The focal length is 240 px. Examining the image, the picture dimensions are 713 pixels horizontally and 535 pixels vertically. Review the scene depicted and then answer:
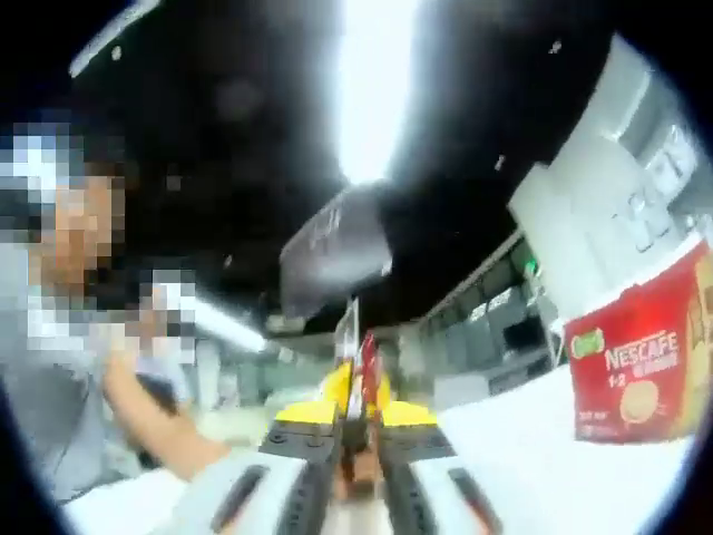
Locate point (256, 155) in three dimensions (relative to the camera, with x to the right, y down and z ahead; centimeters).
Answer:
(-83.9, -111.5, 161.3)

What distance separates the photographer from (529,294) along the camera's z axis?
2865 mm

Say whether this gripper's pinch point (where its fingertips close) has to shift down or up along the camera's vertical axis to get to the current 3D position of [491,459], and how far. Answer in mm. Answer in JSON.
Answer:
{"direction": "down", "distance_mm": 186}

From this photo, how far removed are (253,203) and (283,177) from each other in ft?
1.446

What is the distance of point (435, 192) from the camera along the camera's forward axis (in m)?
2.260

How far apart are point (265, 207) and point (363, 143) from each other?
1.208 meters

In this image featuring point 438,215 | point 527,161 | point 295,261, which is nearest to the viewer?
point 295,261

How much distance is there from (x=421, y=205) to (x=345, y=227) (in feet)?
6.542

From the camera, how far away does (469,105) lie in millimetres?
1313

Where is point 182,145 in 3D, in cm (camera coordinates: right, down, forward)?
(-145.0, -118.9, 127.0)

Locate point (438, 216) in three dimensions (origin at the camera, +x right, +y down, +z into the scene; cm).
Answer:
(97.0, -86.5, 262.1)

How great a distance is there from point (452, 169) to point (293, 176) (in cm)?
152.7

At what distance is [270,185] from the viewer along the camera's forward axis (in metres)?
1.936

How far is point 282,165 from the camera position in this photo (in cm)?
176.9

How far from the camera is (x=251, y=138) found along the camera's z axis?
145.5cm

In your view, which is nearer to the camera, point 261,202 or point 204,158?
point 204,158

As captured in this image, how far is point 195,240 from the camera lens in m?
2.333

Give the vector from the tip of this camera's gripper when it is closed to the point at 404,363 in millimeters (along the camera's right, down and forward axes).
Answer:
(1069, 1649, 4979)

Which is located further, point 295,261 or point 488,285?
point 488,285

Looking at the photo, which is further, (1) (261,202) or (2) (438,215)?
(2) (438,215)

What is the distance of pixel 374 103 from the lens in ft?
3.990

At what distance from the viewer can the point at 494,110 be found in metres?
1.319

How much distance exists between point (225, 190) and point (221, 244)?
87.5 centimetres

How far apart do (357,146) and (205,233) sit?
1.963 meters

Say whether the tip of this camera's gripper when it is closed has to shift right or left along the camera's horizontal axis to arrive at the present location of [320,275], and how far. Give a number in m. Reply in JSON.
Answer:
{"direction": "left", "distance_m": 0.140}

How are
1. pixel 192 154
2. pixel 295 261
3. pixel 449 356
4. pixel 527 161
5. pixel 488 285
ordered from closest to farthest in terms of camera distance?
pixel 295 261 < pixel 192 154 < pixel 527 161 < pixel 488 285 < pixel 449 356

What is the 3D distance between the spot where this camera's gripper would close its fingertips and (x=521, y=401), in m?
0.584
